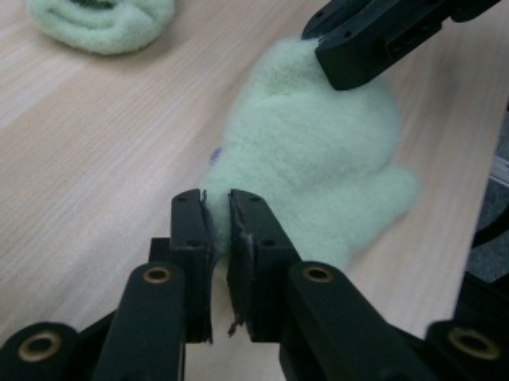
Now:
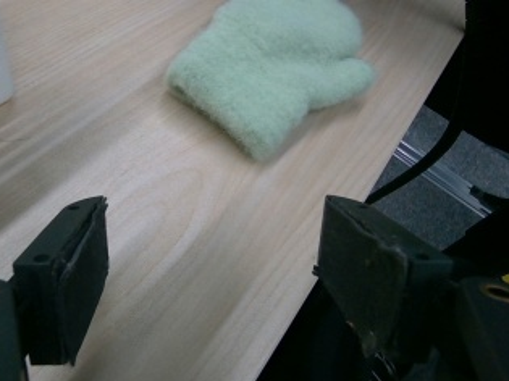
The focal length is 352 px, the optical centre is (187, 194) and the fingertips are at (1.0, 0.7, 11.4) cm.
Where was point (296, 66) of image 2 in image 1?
[331, 198]
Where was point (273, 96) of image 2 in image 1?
[307, 254]
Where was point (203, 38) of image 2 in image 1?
[216, 176]
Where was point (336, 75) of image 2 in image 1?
[377, 197]
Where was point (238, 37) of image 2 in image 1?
[262, 170]
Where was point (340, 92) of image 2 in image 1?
[382, 224]
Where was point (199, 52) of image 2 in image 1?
[216, 200]
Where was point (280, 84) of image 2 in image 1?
[315, 234]
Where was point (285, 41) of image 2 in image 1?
[320, 170]
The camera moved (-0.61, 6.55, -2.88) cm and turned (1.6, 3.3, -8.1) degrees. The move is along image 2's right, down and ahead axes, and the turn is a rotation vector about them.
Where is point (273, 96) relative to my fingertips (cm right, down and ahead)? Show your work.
Match in image 1: (307, 254)
Lens distortion: small
With the camera's turn undone = (307, 254) rotated by (-1.6, -3.3, 8.1) degrees = (275, 278)
Shift in y = 278 - 96 = 182 px
Pixels from centre = 278 - 194 = 84 px
Depth = (focal length * move down - pixels from centre * move ahead) / shift = (352 * 6.55 - 84 * (-2.88)) / 182 = (2305.6 - (-241.92)) / 182 = 2547.52 / 182 = 14.0 cm
Right of the camera = (x - centre x) * depth / focal length = (273 - 187) * 14.0 / 352 = 3.4 cm
Down from the camera = (y - centre y) * depth / focal length = (96 - 194) * 14.0 / 352 = -3.9 cm
From the fingertips = (right, down, depth) - fingertips = (3.4, -3.9, 14.0) - (1.0, 0.7, 11.4) = (2.4, -4.6, 2.6) cm
Between the fingers? no
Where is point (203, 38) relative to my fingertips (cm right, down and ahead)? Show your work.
Match in image 1: (216, 176)
Lens distortion: small
With the camera's turn undone = (216, 176) rotated by (-1.6, -3.3, 8.1) degrees = (197, 189)
Shift in y = 189 - 38 = 151 px
Pixels from centre = 189 - 194 = -5 px
Depth = (focal length * move down - pixels from centre * move ahead) / shift = (352 * 6.55 - (-5) * (-2.88)) / 151 = (2305.6 - 14.4) / 151 = 2291.2 / 151 = 15.2 cm
Right of the camera = (x - centre x) * depth / focal length = (203 - 187) * 15.2 / 352 = 0.7 cm
Down from the camera = (y - centre y) * depth / focal length = (38 - 194) * 15.2 / 352 = -6.7 cm
From the fingertips = (right, down, depth) - fingertips = (0.7, -6.7, 15.2) - (1.0, 0.7, 11.4) = (-0.3, -7.4, 3.8) cm
Between the fingers? no
